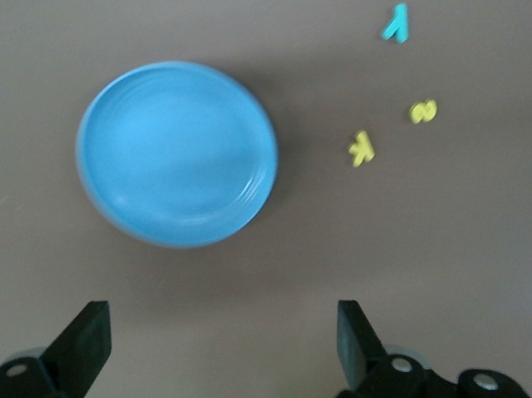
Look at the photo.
[request] What's the distance between the gripper's fingertips and the blue plate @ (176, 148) in centimetres?
[reply] It's 25.9 cm.
